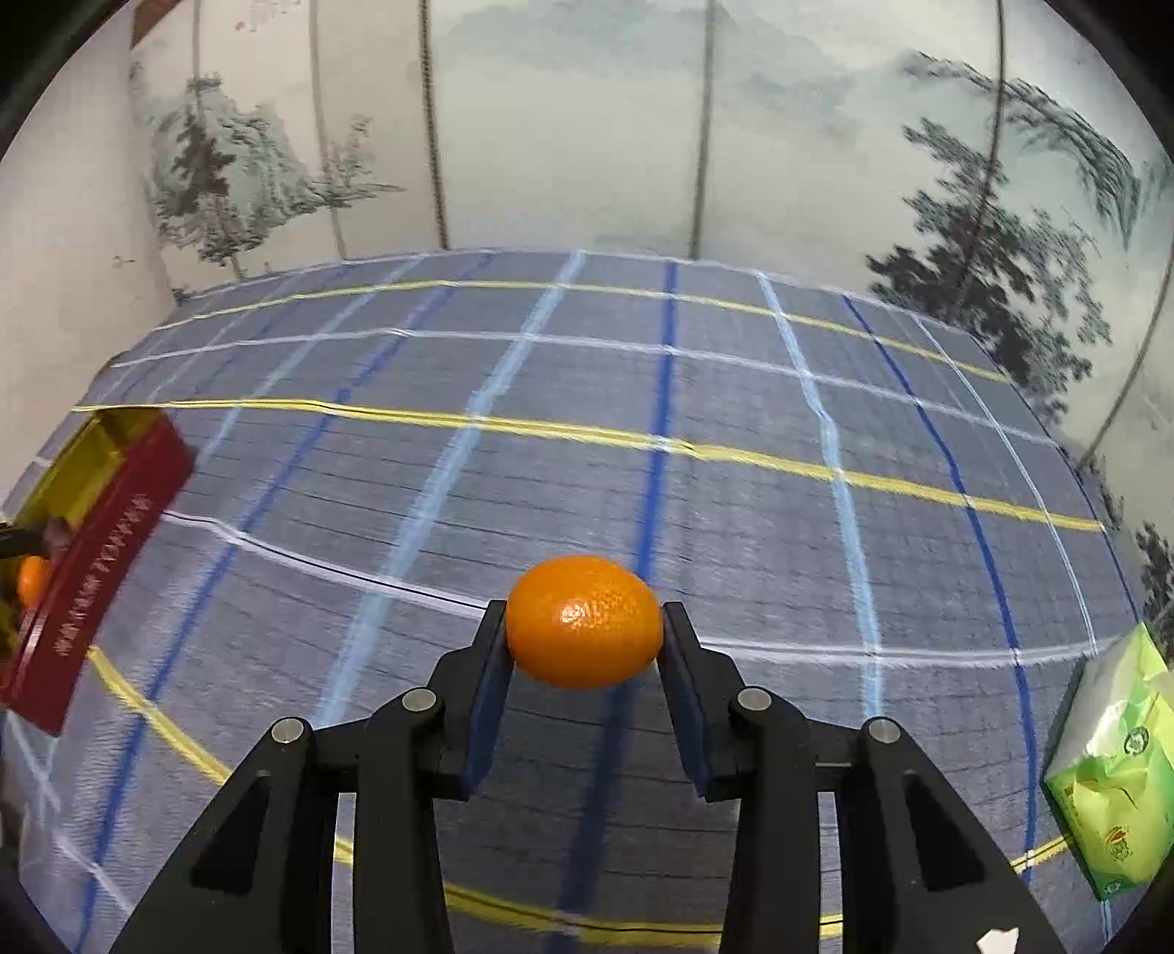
the smooth orange citrus fruit at column 585, row 624, width
Answer: 36 mm
Give me the range from the camera to the smooth orange citrus fruit at column 585, row 624.
Answer: 97 mm
